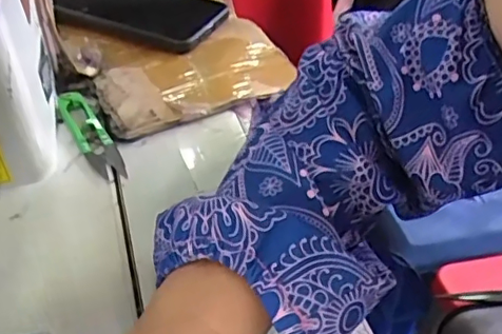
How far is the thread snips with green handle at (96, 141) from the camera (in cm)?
41.9
